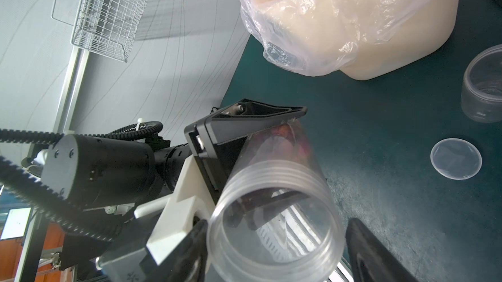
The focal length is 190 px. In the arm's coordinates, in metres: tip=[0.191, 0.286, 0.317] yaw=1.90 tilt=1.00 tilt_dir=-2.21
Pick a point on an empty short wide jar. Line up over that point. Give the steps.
Empty short wide jar: at (498, 83)
Spot straight below the gripper: (400, 201)
Offset right in the picture ≈ 0.126 m
Offset up in the picture ≈ 0.121 m
Picture right, in the arm's axes = (cos(yaw), sin(yaw)) = (cos(1.90), sin(1.90)) = (-0.323, 0.946)
Picture up, in the arm's axes = (-sin(yaw), cos(yaw)) = (-0.946, -0.323)
Move = offset right × picture right + offset up × picture up = 0.126 × (-0.323, 0.946) + 0.121 × (-0.946, -0.323) = (-0.155, 0.080) m
New position = tip + move = (0.191, 0.286) + (-0.155, 0.080) = (0.036, 0.366) m
Distance to move = √((-0.155)² + 0.080²) = 0.174 m
Lined up to begin with (within 0.02 m)? 0.174 ≥ 0.02, so no
